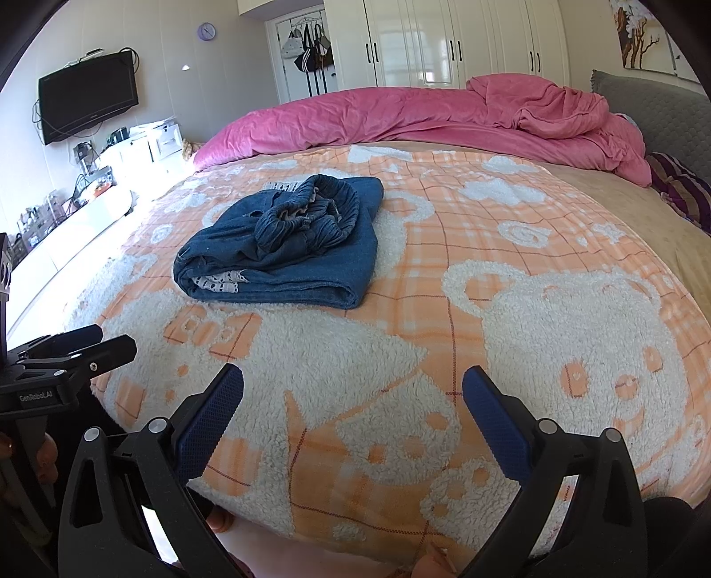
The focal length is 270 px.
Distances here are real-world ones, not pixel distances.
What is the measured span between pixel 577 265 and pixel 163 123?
2.019m

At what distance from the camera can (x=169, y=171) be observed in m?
1.320

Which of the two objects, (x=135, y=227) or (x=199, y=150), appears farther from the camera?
(x=199, y=150)

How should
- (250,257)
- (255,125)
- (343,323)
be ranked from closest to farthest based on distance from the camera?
1. (343,323)
2. (250,257)
3. (255,125)

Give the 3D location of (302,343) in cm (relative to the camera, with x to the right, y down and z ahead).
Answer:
(-3.4, 3.5, 18.2)

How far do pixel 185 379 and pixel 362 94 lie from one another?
95.7cm

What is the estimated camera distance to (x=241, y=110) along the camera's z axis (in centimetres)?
222.1

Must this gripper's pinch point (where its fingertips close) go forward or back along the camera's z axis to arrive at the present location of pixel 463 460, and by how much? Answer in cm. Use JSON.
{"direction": "back", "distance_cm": 2.1}

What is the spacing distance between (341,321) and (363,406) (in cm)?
6.8

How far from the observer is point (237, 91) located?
208.2 centimetres

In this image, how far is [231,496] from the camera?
0.113m

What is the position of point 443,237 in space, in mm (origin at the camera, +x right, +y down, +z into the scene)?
(94, -57, 268)

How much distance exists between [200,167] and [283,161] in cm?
55.4

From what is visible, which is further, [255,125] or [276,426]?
[255,125]

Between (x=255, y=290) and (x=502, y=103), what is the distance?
2.890ft

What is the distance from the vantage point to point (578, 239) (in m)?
0.235

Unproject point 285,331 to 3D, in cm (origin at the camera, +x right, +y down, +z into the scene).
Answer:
(-4.9, 2.8, 19.2)

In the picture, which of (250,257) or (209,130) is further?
(209,130)

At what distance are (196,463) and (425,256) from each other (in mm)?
231

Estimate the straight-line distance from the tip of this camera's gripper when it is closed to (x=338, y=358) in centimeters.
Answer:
4.0

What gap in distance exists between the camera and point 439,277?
0.215 meters

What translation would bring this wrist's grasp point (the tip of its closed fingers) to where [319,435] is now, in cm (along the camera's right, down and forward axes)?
(-1.9, 4.0, 0.3)

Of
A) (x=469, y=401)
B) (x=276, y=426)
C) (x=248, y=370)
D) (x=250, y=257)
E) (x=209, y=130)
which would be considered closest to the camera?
(x=469, y=401)

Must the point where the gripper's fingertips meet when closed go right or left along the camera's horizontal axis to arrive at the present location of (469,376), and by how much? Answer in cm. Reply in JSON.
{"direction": "right", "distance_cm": 4.7}

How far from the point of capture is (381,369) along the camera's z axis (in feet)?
0.513

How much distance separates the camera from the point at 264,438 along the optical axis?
0.436 feet

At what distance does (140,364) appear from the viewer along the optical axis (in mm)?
185
